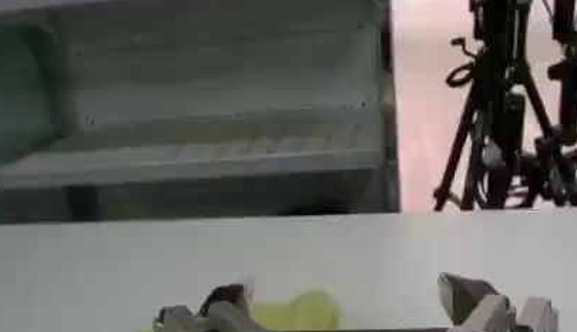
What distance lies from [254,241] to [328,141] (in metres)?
0.560

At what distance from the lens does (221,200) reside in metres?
1.394

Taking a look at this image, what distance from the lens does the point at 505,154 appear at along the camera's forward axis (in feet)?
2.926

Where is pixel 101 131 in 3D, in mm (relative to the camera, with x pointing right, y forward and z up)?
(-514, 1382, 93)

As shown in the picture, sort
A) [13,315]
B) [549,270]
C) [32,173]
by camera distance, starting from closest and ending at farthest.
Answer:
[549,270], [13,315], [32,173]

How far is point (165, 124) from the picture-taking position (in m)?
1.348

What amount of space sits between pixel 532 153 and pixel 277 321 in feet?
2.854

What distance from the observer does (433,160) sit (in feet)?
4.242

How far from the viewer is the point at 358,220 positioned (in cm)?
49.7

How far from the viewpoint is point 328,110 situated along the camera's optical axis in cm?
125.9

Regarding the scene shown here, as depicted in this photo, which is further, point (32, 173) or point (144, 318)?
point (32, 173)

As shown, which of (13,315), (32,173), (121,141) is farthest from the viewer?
(121,141)

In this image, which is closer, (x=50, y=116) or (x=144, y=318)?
(x=144, y=318)

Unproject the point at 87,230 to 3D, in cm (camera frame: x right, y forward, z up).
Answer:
(-23.1, 57.1, -7.5)

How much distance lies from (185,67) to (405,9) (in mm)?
604

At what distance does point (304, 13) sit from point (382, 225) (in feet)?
2.873

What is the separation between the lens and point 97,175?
1.066 metres

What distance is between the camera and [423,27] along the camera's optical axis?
120.0cm

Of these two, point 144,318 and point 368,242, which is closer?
point 144,318

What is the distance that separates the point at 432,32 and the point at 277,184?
58.4cm

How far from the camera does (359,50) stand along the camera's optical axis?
1222mm

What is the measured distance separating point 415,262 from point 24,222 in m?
1.162

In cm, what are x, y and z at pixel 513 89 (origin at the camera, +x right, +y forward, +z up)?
(43.0, 86.5, 14.7)
